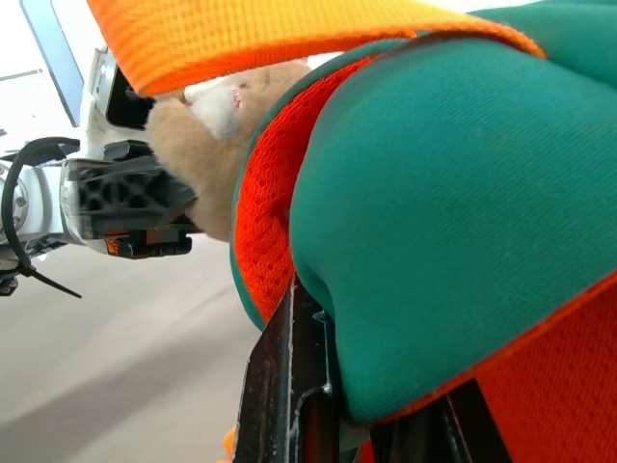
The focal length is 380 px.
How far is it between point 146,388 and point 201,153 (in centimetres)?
26.8

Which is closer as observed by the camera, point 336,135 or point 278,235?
point 336,135

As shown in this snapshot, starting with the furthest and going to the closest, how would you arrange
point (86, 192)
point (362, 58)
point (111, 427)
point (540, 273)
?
point (111, 427), point (86, 192), point (362, 58), point (540, 273)

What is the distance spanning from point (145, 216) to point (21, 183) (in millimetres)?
133

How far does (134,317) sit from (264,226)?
36.6cm

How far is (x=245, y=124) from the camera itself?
0.426 feet

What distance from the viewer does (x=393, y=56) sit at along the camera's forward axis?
6.3cm

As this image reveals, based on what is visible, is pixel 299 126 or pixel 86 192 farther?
pixel 86 192

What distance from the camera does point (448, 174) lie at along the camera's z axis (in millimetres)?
54

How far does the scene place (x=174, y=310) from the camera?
410mm

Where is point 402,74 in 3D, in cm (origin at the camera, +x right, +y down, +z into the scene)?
(1.5, -2.4, 5.9)

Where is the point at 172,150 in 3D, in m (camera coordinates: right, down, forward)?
(-0.044, -0.027, 0.128)

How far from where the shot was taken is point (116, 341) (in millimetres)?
378

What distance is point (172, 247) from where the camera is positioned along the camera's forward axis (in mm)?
200

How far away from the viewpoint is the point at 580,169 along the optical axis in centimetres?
5.1

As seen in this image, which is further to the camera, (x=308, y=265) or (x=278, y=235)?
(x=278, y=235)

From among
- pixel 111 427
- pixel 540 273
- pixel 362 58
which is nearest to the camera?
pixel 540 273

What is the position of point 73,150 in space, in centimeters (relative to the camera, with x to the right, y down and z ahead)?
(-15.0, -5.2, 24.7)

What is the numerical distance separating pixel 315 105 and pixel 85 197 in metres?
0.141

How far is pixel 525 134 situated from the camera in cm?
5.2

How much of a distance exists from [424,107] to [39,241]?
0.923 ft

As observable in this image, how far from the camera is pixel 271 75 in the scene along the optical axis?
132 mm
